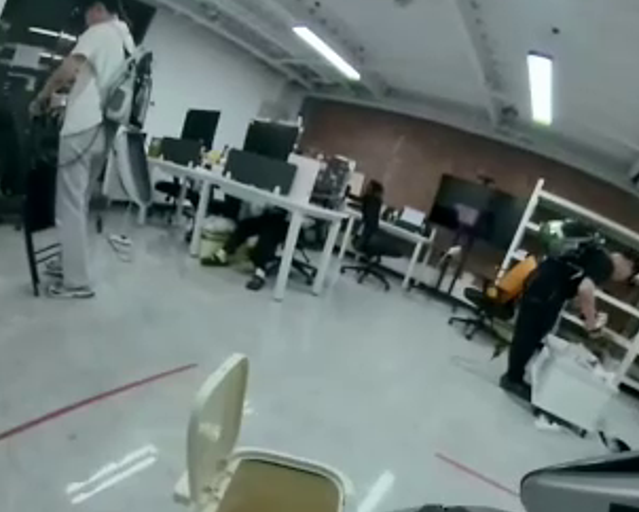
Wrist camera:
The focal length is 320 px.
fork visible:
no
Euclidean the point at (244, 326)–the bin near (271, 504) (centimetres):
154
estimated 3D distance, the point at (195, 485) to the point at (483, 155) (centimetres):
481
